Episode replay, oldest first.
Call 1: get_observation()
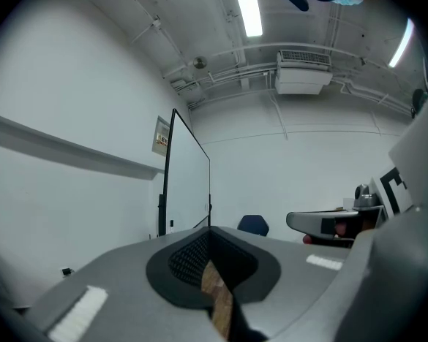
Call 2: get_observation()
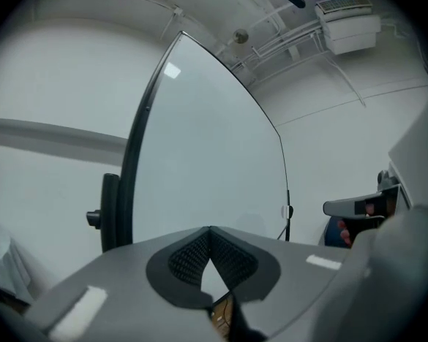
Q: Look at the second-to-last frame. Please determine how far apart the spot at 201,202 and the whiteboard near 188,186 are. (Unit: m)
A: Approximately 0.4 meters
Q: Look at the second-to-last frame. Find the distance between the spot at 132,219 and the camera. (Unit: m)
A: Approximately 1.0 meters
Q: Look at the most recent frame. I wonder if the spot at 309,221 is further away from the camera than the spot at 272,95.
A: Nope
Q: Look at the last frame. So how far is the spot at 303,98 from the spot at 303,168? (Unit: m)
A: Approximately 1.1 meters
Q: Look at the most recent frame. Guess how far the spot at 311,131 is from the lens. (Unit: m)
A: Approximately 1.2 meters
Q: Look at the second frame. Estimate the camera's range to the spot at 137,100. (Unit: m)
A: Approximately 0.6 meters
